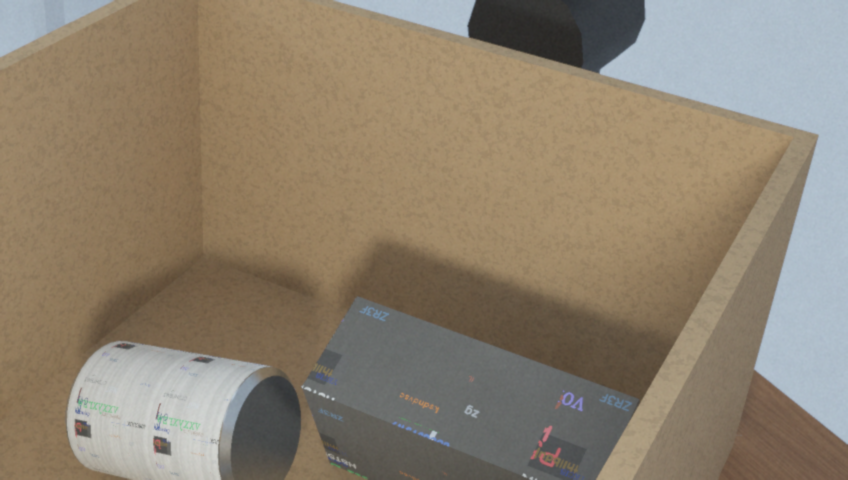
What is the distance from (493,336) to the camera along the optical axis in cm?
83.1

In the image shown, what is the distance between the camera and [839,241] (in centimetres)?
276.1

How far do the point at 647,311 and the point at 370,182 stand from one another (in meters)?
0.193

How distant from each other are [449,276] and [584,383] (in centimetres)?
18.1

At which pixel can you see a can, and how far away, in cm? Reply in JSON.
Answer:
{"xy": [181, 416], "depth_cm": 66.1}

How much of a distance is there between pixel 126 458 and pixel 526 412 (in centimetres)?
21.4

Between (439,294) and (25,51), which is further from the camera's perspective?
(439,294)

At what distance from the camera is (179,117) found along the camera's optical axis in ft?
2.743

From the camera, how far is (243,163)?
86.0 centimetres

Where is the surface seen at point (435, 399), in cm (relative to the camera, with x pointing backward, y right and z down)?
(-66.8, 0.6, 8.3)

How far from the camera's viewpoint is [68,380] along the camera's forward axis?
0.797 meters

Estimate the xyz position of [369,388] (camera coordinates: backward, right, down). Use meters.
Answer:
(-0.676, -0.029, 0.078)

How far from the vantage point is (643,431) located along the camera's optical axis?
0.468m

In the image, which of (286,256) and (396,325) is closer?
(396,325)

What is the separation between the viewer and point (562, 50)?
2.657ft

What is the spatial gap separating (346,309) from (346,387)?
0.671 ft

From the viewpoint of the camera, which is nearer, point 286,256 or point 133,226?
point 133,226

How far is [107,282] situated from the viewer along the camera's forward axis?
0.819 metres
